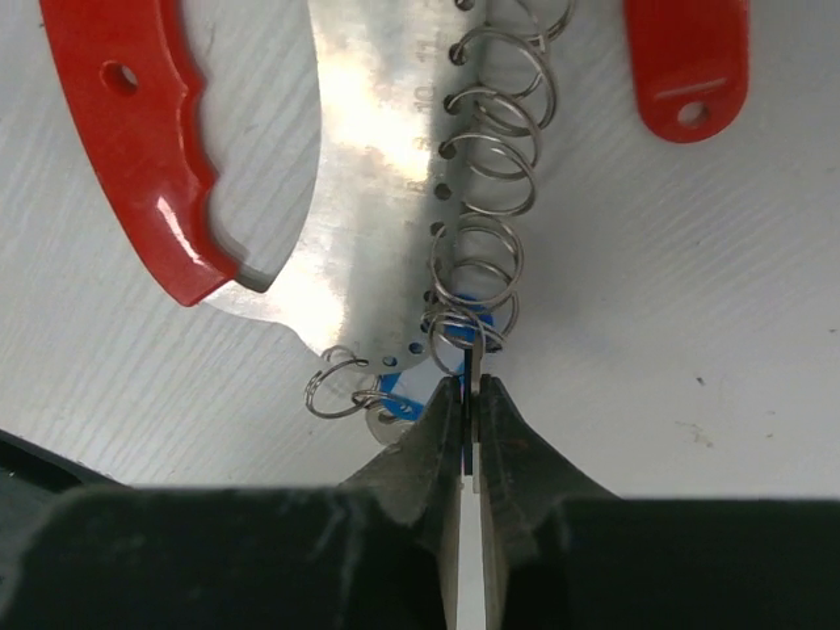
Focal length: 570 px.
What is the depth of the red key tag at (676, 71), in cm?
11.2
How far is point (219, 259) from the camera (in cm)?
15.4
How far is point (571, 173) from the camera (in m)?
0.138
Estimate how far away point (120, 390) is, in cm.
18.9
